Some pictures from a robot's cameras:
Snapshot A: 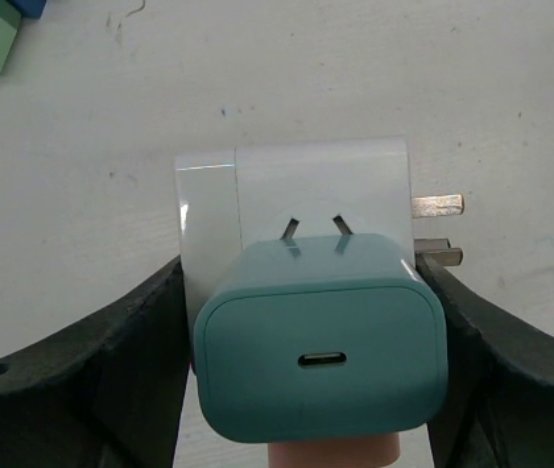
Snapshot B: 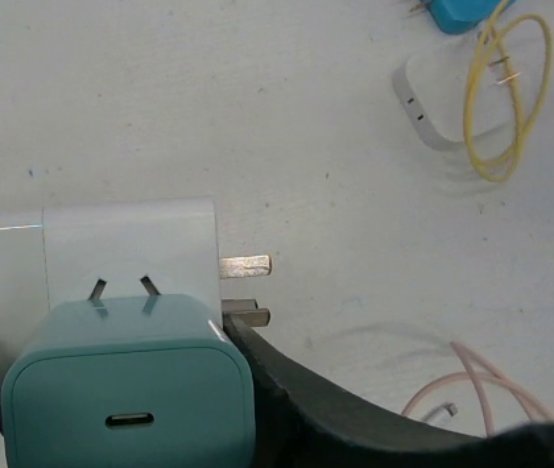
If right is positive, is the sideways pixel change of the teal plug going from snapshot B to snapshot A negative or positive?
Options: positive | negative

positive

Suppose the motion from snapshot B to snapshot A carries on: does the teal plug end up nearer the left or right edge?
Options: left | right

right

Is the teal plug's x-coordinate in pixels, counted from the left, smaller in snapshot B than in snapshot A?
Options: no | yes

yes

